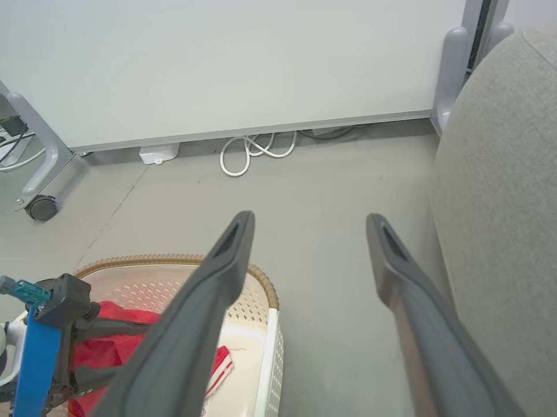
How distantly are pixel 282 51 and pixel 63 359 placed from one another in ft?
1.800

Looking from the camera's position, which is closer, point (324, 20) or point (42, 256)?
point (324, 20)

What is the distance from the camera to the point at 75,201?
2.511 ft

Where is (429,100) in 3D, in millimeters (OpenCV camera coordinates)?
(320, -232, 567)

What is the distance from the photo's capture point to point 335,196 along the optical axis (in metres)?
0.584

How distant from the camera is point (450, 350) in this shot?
5.7cm

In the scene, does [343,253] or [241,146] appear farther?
[241,146]

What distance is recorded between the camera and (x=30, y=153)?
1.011 metres

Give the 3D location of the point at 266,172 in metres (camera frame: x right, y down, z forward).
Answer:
(-0.030, -0.086, 0.681)

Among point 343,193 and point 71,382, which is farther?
point 343,193

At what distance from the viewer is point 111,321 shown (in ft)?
1.071

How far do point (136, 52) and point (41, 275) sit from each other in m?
0.492

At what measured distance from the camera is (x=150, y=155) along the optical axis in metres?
0.791

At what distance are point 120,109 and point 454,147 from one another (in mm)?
702

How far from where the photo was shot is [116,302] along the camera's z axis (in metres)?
0.415

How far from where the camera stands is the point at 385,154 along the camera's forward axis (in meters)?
0.635

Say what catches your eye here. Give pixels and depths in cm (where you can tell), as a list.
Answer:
- grey leg (52, 153): 77.4 cm
- black castor (41, 207): 71.8 cm
- white panel (203, 63): 57.7 cm
- looped white cable (244, 153)
- small white box (158, 154): 78.7 cm
- grey post (451, 70): 50.9 cm
